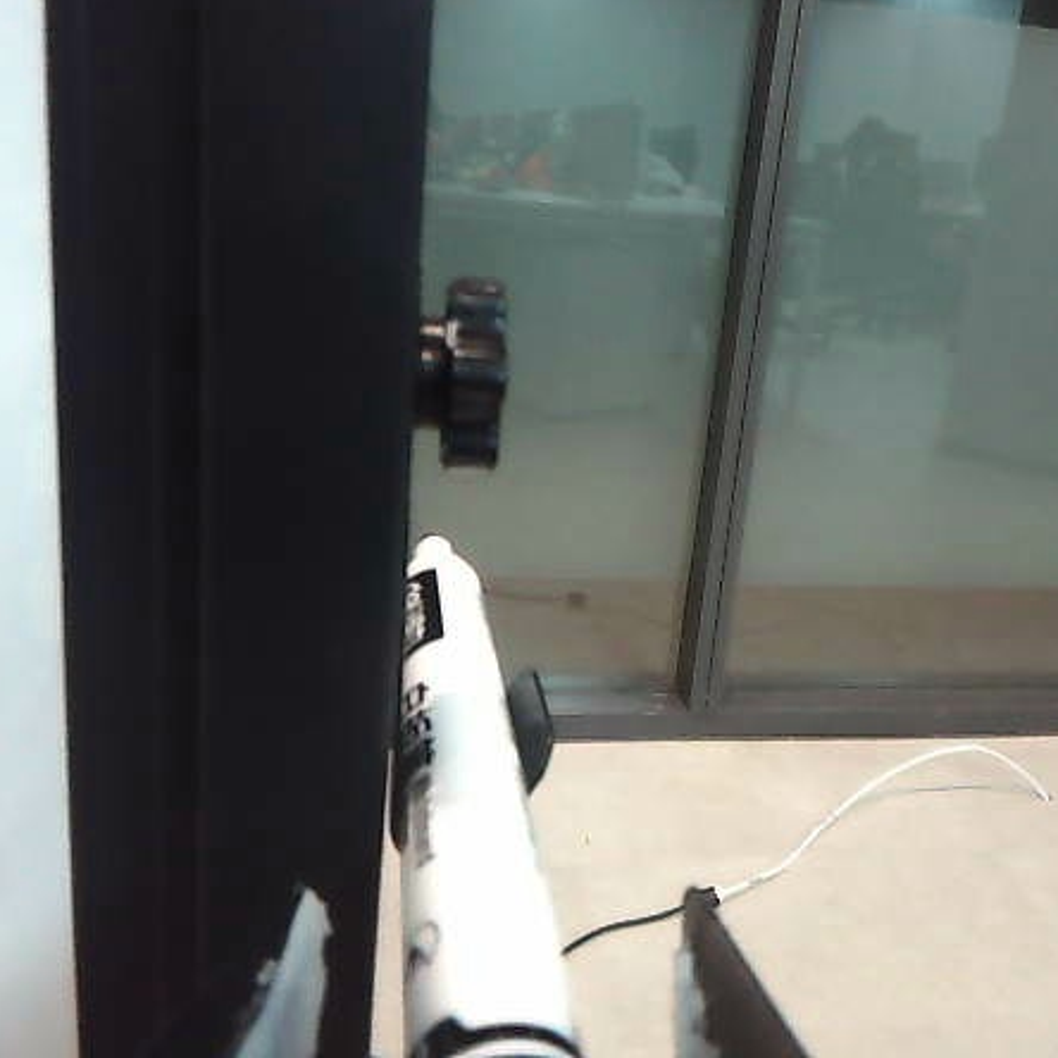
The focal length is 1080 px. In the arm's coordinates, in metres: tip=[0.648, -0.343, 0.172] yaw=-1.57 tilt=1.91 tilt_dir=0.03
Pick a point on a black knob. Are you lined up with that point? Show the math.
Black knob: pixel (465, 365)
Going straight down, the gripper lands at: (499, 951)
Gap right in the picture ≈ -0.011 m
Gap up in the picture ≈ 0.032 m
Picture right, in the arm's axes = (cos(yaw), sin(yaw)) = (cos(-1.57), sin(-1.57)) = (0.001, -1.000)
Picture up, in the arm's axes = (-sin(yaw), cos(yaw)) = (1.000, 0.001)
Move = gap right × picture right + gap up × picture up = -0.011 × (0.001, -1.000) + 0.032 × (1.000, 0.001) = (0.032, 0.011) m
New position = tip + move = (0.648, -0.343) + (0.032, 0.011) = (0.680, -0.332) m
Distance to move = √(0.032² + 0.011²) = 0.034 m
Lined up (within 0.02 m)? 0.034 ≥ 0.02, so no
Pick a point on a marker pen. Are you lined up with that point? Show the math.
Marker pen: pixel (465, 868)
Going straight down, the gripper lands at: (499, 951)
Gap right in the picture ≈ -0.005 m
Gap up in the picture ≈ 0.012 m
Picture right, in the arm's axes = (cos(yaw), sin(yaw)) = (cos(-1.57), sin(-1.57)) = (0.001, -1.000)
Picture up, in the arm's axes = (-sin(yaw), cos(yaw)) = (1.000, 0.001)
Move = gap right × picture right + gap up × picture up = -0.005 × (0.001, -1.000) + 0.012 × (1.000, 0.001) = (0.012, 0.005) m
New position = tip + move = (0.648, -0.343) + (0.012, 0.005) = (0.660, -0.338) m
Distance to move = √(0.012² + 0.005²) = 0.013 m
Lined up (within 0.02 m)? 0.013 < 0.02, so yes
